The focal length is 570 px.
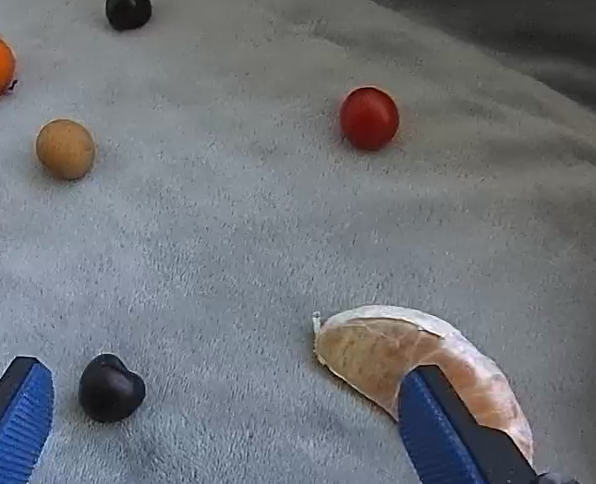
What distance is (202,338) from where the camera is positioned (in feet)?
0.673

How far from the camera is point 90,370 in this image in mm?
186

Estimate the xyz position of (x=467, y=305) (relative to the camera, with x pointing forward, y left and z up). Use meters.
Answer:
(0.208, -0.064, -0.024)

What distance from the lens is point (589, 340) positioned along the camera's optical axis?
200 mm

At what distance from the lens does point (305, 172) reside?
23.5 centimetres

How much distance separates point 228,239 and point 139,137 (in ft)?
0.223

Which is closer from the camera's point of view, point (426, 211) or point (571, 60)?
point (426, 211)

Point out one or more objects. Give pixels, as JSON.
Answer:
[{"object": "segment", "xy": [412, 355]}]

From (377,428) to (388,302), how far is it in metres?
0.047

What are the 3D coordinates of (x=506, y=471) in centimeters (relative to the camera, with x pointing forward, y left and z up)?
(8.2, -3.4, -3.6)

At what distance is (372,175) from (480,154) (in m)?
0.050

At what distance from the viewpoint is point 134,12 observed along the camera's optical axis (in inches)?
10.59

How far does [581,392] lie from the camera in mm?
191

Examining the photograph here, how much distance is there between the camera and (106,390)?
182 millimetres

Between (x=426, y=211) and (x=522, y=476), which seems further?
(x=426, y=211)

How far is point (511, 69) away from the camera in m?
0.258

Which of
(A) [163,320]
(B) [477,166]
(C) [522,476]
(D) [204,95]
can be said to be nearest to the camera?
(C) [522,476]

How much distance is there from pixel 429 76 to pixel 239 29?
9.7 cm
